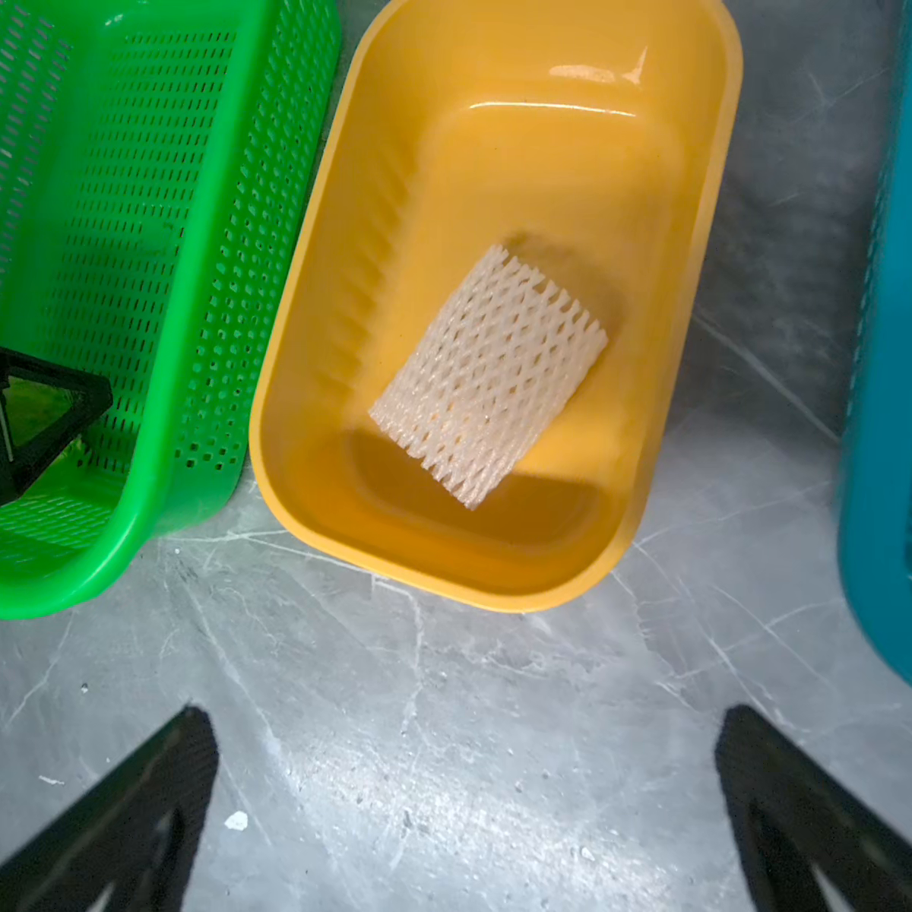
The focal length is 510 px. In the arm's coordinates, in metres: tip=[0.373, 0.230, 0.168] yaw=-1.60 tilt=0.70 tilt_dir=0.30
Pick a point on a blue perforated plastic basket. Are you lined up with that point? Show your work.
Blue perforated plastic basket: pixel (869, 473)
Spot straight below the gripper: (539, 625)
Error right in the picture ≈ 0.093 m
Error up in the picture ≈ 0.050 m
Picture right, in the arm's axes = (cos(yaw), sin(yaw)) = (cos(-1.60), sin(-1.60)) = (-0.029, -1.000)
Picture up, in the arm's axes = (-sin(yaw), cos(yaw)) = (1.000, -0.029)
Move = error right × picture right + error up × picture up = 0.093 × (-0.029, -1.000) + 0.050 × (1.000, -0.029) = (0.047, -0.094) m
Goal = tip + move = (0.373, 0.230) + (0.047, -0.094) = (0.420, 0.136) m
Distance to move = √(0.047² + (-0.094)²) = 0.105 m
Lined up (within 0.02 m)? 0.105 ≥ 0.02, so no
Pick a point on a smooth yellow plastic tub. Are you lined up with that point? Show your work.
Smooth yellow plastic tub: pixel (299, 316)
Spot straight below the gripper: (539, 625)
Error right in the picture ≈ -0.095 m
Error up in the picture ≈ 0.125 m
Picture right, in the arm's axes = (cos(yaw), sin(yaw)) = (cos(-1.60), sin(-1.60)) = (-0.029, -1.000)
Picture up, in the arm's axes = (-sin(yaw), cos(yaw)) = (1.000, -0.029)
Move = error right × picture right + error up × picture up = -0.095 × (-0.029, -1.000) + 0.125 × (1.000, -0.029) = (0.128, 0.091) m
Goal = tip + move = (0.373, 0.230) + (0.128, 0.091) = (0.501, 0.321) m
Distance to move = √(0.128² + 0.091²) = 0.157 m
Lined up (within 0.02 m)? 0.157 ≥ 0.02, so no
